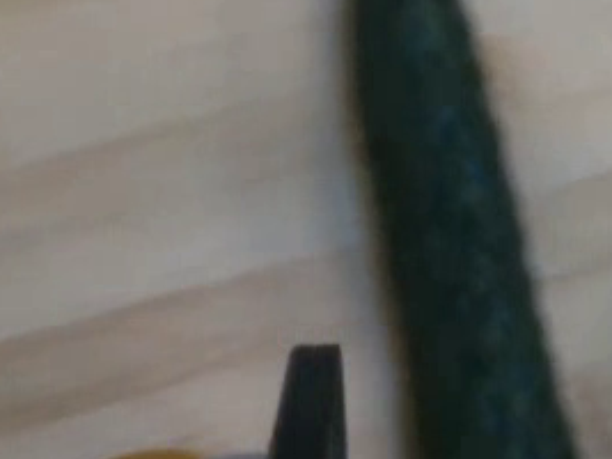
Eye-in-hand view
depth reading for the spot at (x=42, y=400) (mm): 360
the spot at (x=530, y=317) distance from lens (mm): 323
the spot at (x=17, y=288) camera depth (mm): 371
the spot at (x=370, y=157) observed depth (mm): 354
